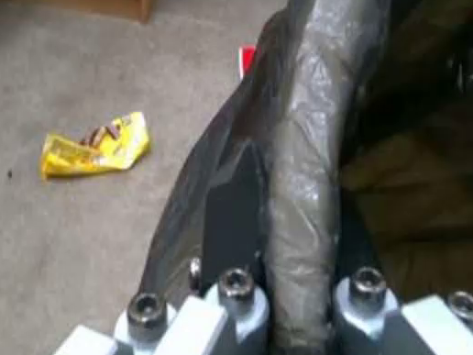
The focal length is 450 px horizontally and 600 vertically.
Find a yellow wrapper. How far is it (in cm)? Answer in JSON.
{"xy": [65, 156], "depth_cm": 73.5}
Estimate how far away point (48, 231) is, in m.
0.678
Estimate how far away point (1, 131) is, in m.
0.801
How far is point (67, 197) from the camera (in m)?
0.724
